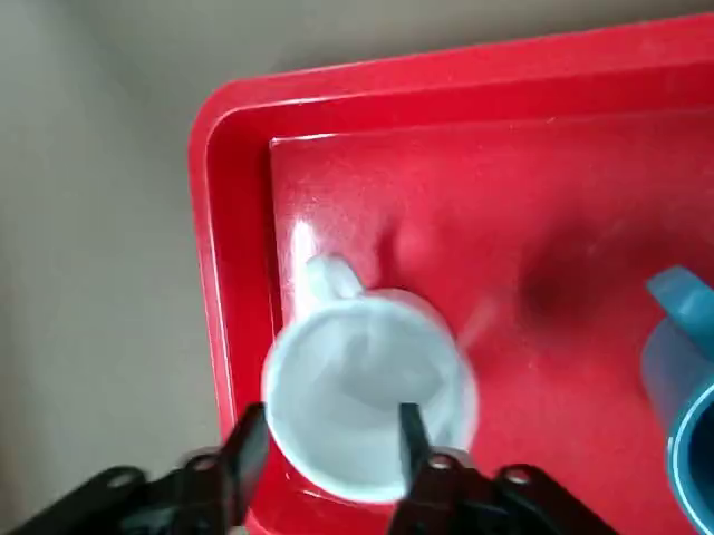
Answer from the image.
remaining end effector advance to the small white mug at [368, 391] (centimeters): 4.5
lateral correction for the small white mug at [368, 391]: right
